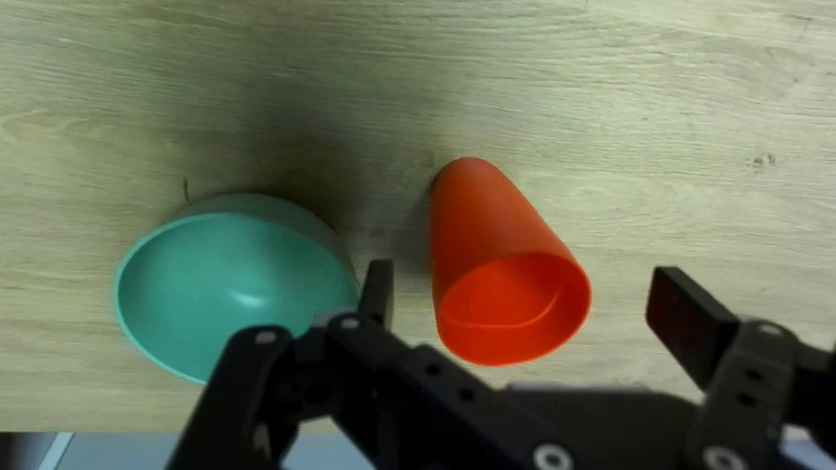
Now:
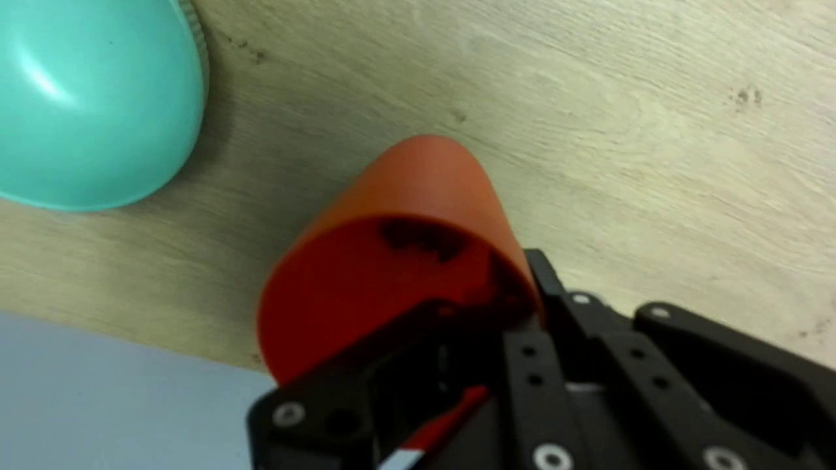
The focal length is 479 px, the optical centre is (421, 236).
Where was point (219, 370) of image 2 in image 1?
hidden
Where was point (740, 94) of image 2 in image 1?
[756, 160]
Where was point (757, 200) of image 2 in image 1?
[788, 227]
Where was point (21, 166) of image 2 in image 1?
hidden
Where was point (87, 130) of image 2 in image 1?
[265, 314]
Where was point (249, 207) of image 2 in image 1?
hidden
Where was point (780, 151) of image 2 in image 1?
[799, 189]
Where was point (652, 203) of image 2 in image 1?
[698, 251]
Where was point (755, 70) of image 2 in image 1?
[765, 142]
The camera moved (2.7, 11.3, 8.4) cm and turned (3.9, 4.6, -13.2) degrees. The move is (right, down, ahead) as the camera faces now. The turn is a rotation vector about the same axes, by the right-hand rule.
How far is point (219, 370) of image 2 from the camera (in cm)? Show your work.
In image 1: hidden, so can't triangulate
Depth ≈ 40.5 cm
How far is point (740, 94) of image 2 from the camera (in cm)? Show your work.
In image 1: (756, 160)
Lens distortion: small
With the camera's turn undone = (756, 160) rotated by (-3.9, -4.6, 13.2) degrees = (705, 266)
Disparity in y = 266 - 94 = 172 px
Pixels from centre = 266 - 236 = 30 px
Depth = (focal length · move down - pixels from centre · move ahead) / disparity = (479 · 11.3 - 30 · 8.4) / 172 = (5412.7 - 252) / 172 = 5160.7 / 172 = 30.0 cm
